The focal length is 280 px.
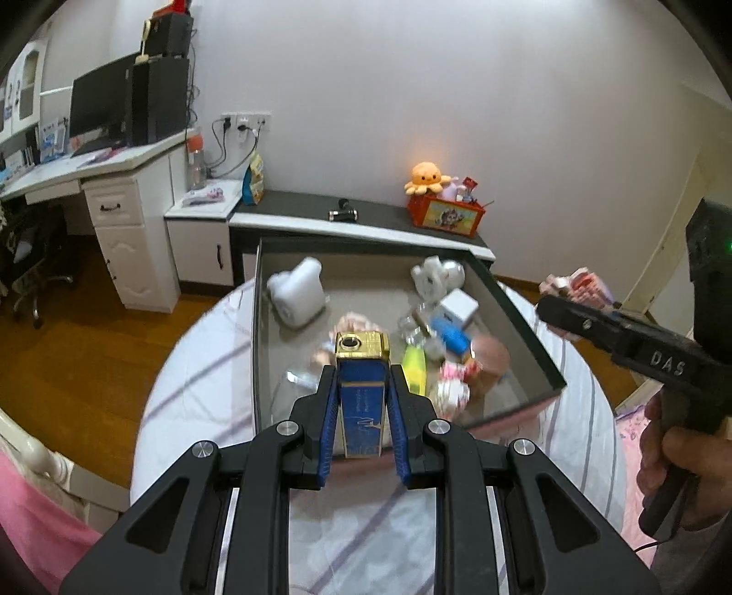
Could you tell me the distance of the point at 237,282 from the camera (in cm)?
120.7

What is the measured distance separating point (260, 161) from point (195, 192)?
326 mm

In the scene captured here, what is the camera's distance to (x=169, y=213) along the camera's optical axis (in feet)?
3.039

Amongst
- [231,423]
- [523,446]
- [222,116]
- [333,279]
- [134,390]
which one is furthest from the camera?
[222,116]

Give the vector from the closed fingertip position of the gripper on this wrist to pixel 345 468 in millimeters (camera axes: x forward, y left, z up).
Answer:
(45, 9, -85)

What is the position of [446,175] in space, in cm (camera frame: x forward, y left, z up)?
(128.8, -44.3, 63.3)

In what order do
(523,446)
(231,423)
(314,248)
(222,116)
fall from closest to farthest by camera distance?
(523,446), (231,423), (314,248), (222,116)

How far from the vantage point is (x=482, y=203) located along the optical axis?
139.6 centimetres

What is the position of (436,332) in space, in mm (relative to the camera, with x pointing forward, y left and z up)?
(287, -81, -34)

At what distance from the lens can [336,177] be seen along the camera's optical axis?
1.272m

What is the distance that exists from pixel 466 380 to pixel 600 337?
0.144m

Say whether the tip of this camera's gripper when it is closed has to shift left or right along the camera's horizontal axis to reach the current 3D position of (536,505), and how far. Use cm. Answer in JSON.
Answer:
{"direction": "right", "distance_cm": 4.0}

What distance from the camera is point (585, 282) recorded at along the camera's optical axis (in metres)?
0.135

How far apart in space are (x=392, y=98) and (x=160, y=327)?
145.4 centimetres

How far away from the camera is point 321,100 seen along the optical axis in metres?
1.009

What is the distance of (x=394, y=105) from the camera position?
104.3 cm

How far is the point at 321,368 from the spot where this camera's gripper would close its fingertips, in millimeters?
86

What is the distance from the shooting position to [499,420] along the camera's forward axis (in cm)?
19.0

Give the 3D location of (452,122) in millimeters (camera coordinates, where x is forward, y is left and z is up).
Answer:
(1096, -446, 848)

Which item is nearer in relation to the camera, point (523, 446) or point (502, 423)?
point (523, 446)

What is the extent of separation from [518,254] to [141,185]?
6.684 ft

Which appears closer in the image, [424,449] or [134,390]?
[424,449]

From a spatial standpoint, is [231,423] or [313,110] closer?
[231,423]

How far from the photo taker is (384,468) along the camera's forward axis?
0.195m

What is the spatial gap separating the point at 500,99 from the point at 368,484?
154.6cm

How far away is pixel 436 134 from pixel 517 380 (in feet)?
4.083

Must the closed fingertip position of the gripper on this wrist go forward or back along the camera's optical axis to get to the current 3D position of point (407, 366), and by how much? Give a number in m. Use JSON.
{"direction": "forward", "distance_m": 0.124}
